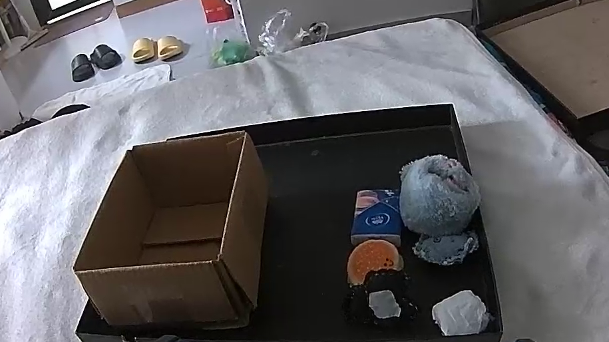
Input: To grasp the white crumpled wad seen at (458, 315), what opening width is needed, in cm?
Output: Best guess: 4.3 centimetres.
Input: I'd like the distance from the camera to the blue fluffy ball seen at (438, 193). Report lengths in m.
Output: Close to 0.448 metres.
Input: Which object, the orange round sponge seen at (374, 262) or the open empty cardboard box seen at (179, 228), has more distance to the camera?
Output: Probably the open empty cardboard box.
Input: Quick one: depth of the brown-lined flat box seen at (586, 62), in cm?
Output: The brown-lined flat box seen at (586, 62) sits about 69.9 centimetres away.
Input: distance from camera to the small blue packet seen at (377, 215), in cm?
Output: The small blue packet seen at (377, 215) sits about 49.7 centimetres away.
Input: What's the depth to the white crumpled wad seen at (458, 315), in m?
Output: It's roughly 0.397 metres from the lens.
